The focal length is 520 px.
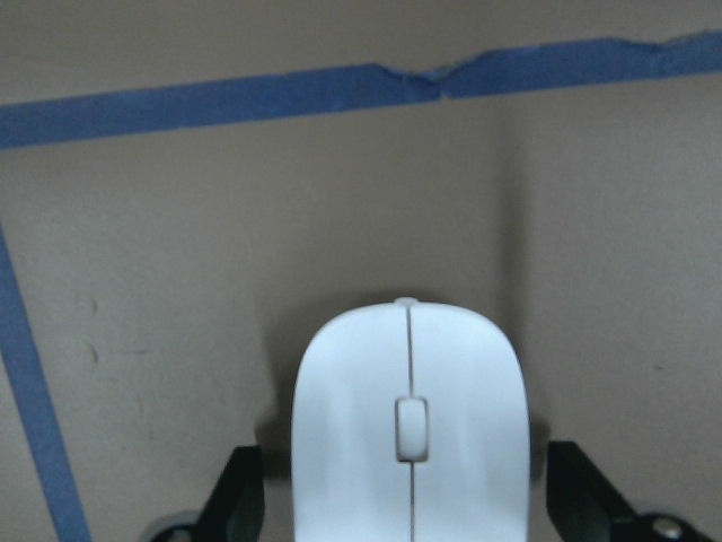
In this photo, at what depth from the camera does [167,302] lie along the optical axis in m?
0.14

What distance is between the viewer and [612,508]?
11.2 centimetres

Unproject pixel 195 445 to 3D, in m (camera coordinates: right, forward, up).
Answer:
(-0.047, 0.148, -0.049)

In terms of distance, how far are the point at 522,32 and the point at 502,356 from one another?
0.246 ft

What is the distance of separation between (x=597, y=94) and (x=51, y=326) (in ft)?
0.49

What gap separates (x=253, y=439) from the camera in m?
0.15

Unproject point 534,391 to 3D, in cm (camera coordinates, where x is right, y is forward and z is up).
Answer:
(4.7, 14.4, -3.3)

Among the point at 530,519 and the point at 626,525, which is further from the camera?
the point at 530,519

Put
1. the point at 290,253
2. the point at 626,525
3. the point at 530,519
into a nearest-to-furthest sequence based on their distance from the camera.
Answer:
the point at 626,525 < the point at 290,253 < the point at 530,519

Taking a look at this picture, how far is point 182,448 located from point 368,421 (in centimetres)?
6.0

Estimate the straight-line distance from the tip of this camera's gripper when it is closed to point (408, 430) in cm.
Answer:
4.2

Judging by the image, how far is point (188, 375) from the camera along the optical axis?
14.3 centimetres

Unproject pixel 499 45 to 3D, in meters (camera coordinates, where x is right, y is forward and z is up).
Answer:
(0.031, 0.120, 0.051)

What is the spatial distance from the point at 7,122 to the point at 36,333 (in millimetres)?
54

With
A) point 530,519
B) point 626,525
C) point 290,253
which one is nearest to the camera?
point 626,525

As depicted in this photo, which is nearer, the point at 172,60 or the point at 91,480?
the point at 172,60

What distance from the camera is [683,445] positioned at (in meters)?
0.15

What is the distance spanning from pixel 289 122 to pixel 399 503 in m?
0.09

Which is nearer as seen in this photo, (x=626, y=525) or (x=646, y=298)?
(x=626, y=525)

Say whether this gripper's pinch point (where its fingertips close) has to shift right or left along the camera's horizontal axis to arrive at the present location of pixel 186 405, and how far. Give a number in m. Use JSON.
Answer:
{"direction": "left", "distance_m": 0.061}

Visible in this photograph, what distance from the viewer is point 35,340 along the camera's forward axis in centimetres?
14.0

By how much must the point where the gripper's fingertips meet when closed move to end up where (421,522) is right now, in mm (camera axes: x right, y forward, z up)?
(2, -34, -3)

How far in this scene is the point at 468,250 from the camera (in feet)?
0.44

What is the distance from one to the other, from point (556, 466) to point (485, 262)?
0.06 metres

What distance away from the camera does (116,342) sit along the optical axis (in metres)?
0.14

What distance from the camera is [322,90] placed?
0.12 m
